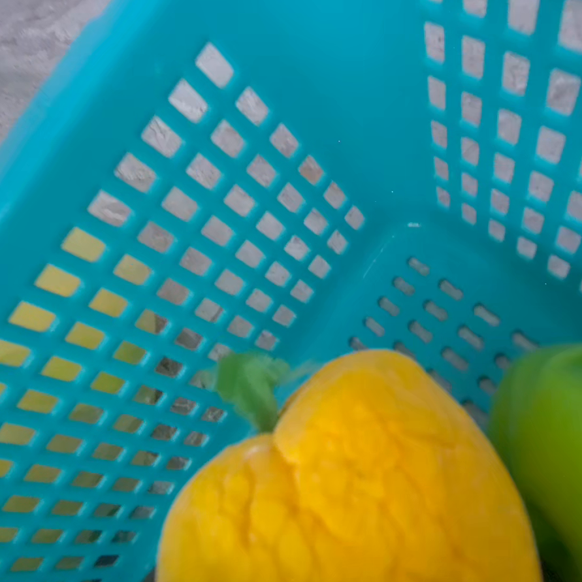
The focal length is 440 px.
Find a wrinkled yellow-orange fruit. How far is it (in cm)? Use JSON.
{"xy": [349, 571], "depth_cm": 5.5}
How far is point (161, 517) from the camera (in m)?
0.166
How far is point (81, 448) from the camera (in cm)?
13.3
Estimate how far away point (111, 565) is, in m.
0.163
